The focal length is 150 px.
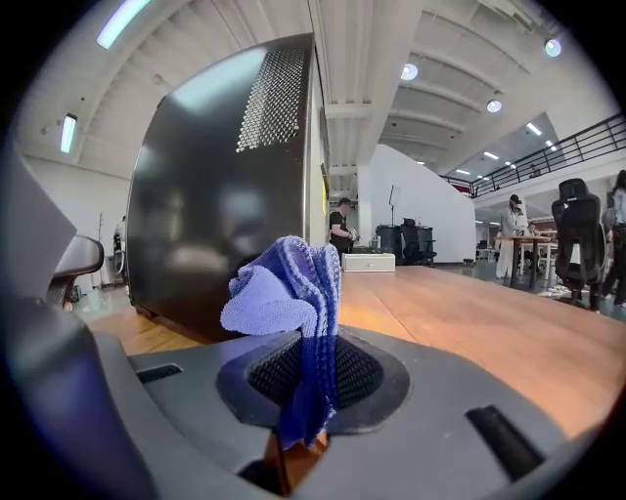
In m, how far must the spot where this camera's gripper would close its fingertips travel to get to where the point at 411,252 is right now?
3.44

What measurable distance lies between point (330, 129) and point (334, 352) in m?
3.08

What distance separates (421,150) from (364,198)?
3.63 meters

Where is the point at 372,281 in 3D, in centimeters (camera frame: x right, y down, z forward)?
(19.4, 10.7, 49.9)

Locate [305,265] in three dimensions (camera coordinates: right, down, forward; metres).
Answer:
(-0.008, 0.009, 0.095)

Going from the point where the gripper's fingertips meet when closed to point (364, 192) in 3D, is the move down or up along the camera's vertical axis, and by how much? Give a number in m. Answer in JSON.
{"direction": "up", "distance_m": 1.402}

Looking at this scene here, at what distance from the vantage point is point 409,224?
292.9 centimetres

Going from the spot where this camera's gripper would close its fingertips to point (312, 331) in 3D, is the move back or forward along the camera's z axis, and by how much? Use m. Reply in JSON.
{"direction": "back", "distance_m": 0.024}

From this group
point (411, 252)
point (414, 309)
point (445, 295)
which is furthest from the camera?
point (411, 252)

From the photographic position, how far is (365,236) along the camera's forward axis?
319.7cm

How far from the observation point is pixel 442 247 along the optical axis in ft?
10.96

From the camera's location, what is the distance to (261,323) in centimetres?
7.9

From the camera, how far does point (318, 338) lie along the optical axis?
8.3 cm

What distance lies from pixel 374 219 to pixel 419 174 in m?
2.01

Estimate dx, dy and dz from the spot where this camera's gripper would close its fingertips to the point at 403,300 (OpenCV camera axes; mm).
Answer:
(208, 61, 200)

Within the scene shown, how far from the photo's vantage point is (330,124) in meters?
2.05

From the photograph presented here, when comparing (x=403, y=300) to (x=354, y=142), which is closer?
(x=403, y=300)

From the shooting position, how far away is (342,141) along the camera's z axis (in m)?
2.50

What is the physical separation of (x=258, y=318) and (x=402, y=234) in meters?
3.45

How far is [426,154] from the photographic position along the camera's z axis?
403.1 cm

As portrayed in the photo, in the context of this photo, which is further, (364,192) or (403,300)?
(364,192)

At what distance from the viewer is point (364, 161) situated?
293.3 centimetres

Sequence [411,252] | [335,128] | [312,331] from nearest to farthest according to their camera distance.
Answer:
1. [312,331]
2. [335,128]
3. [411,252]

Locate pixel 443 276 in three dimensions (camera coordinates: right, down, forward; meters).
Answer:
(0.540, 0.108, 0.513)

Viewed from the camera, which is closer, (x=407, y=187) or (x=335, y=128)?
(x=335, y=128)

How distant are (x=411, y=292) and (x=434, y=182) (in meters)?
4.78

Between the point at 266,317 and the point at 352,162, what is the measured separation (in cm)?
406.2
